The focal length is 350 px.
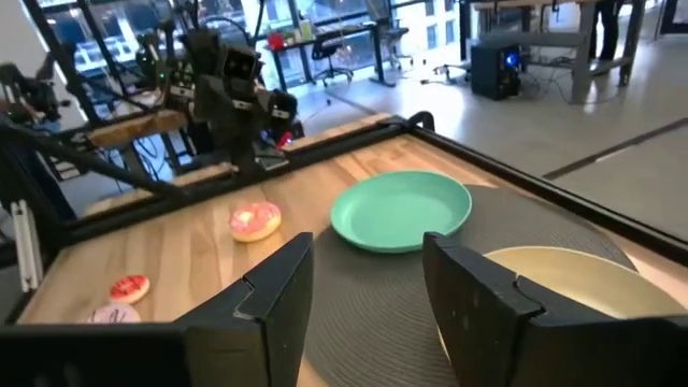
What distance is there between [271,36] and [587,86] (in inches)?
126.35

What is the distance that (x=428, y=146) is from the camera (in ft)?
2.363

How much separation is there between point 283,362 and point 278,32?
4.379 meters

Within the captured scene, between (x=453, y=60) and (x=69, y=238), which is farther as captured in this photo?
(x=453, y=60)

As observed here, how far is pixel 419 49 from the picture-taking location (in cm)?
466.6

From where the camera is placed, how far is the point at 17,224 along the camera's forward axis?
568mm

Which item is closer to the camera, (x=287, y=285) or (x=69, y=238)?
(x=287, y=285)

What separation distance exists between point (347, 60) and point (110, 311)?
4538 millimetres

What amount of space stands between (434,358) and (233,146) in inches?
20.78

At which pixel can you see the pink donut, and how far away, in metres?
[255, 221], 0.542 metres

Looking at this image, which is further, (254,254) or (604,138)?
(604,138)

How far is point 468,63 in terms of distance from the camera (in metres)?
3.993

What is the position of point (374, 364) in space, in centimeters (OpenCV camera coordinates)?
(3.0, 15.8, 31.8)

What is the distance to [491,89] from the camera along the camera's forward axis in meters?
3.408

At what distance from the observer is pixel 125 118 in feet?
4.968

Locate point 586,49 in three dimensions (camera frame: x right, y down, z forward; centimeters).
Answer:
(200.5, -116.2, 283.9)

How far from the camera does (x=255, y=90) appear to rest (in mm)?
517

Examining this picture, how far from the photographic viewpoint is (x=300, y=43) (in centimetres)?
405.8
